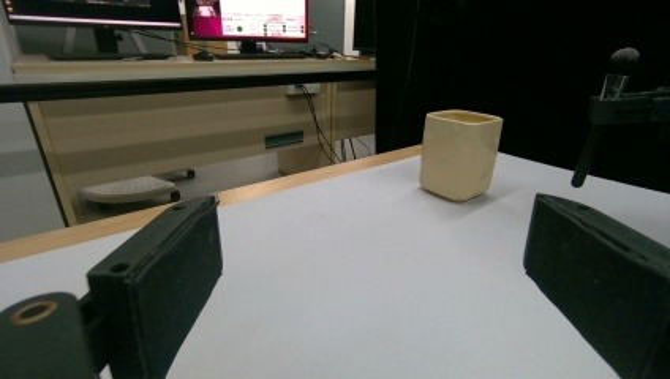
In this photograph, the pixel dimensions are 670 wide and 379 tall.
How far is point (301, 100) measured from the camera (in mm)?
1621

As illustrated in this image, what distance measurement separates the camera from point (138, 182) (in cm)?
183.1

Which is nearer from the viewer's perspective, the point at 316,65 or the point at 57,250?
the point at 57,250

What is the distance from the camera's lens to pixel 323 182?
528 millimetres

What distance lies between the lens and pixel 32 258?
0.333 meters

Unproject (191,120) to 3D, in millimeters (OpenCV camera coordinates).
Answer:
(-576, -276, 1372)

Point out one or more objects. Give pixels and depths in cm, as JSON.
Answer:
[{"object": "cup", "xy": [460, 153], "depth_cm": 43.4}, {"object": "brush", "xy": [615, 86], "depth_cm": 33.1}]

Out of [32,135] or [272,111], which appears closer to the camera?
[32,135]

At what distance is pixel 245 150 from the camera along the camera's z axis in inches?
61.68

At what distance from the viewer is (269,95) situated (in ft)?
4.994

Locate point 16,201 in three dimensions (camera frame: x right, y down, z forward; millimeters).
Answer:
(-1035, 38, 1106)

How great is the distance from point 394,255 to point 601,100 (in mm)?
254

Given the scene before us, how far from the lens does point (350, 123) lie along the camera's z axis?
1833 mm

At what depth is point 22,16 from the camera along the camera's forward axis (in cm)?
126.1

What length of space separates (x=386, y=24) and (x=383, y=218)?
1.222 metres

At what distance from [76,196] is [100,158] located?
188mm

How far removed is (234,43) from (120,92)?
1.100 metres
